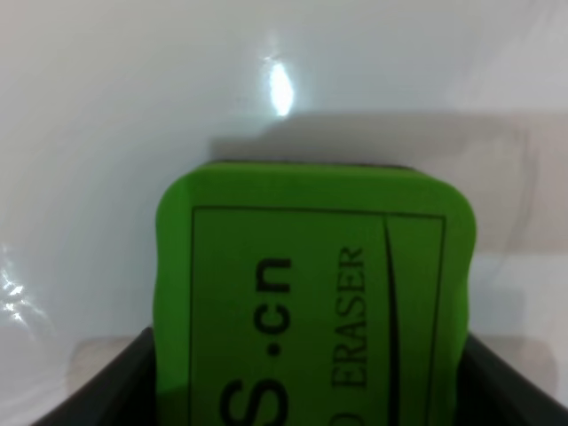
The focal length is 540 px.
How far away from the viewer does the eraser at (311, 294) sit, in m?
~0.087 m

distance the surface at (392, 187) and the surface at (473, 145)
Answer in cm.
~3.3 cm

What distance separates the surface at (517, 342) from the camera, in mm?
~120 mm

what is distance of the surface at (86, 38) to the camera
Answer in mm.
~101 mm

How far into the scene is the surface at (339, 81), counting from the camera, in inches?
~4.2 in

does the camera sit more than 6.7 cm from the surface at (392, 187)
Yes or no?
yes

